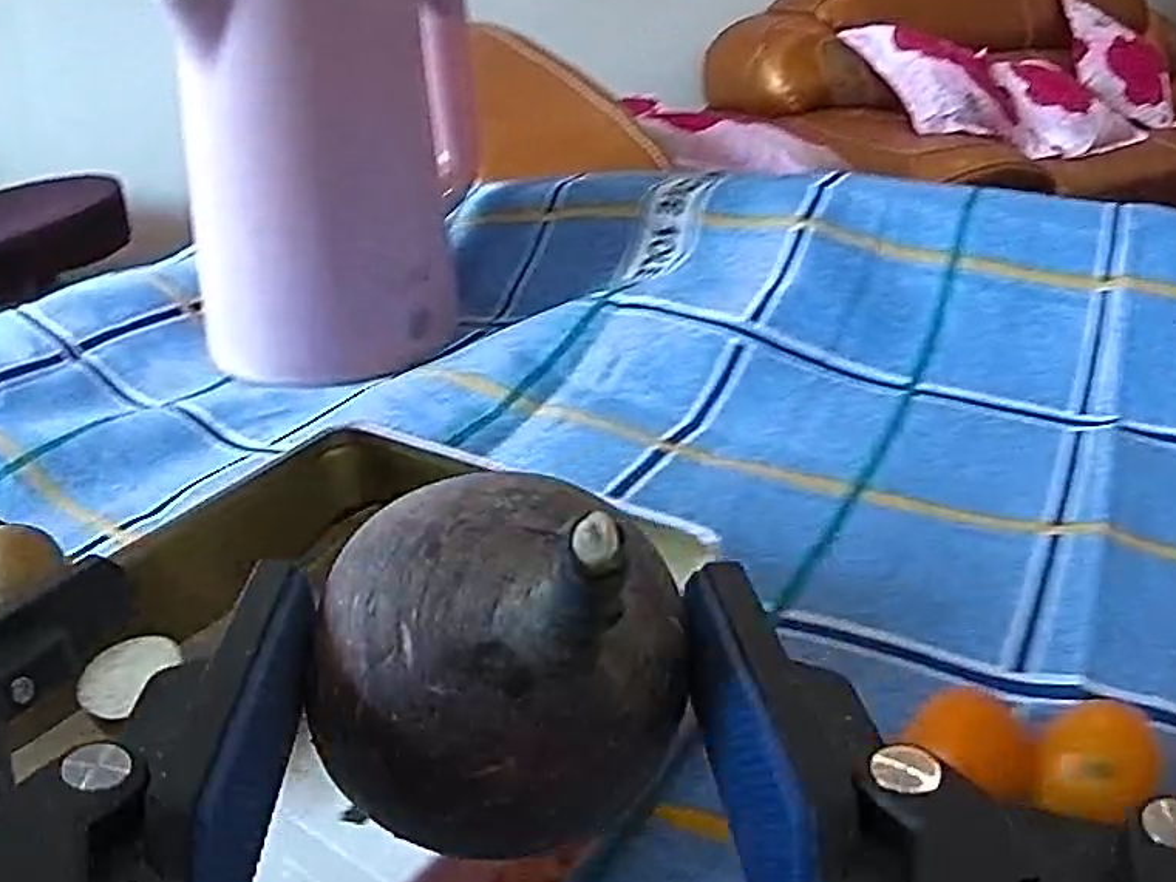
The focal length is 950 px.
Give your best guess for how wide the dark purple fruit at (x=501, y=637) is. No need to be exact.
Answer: 43 mm
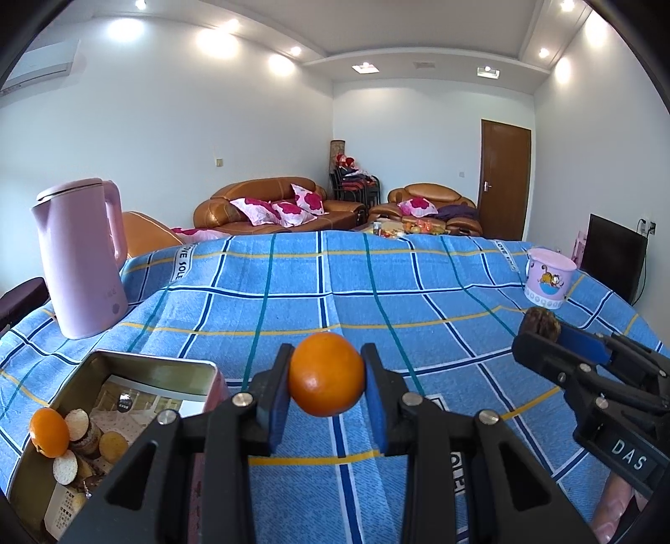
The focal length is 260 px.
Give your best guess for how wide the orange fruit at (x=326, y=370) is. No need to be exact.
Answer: 31 mm
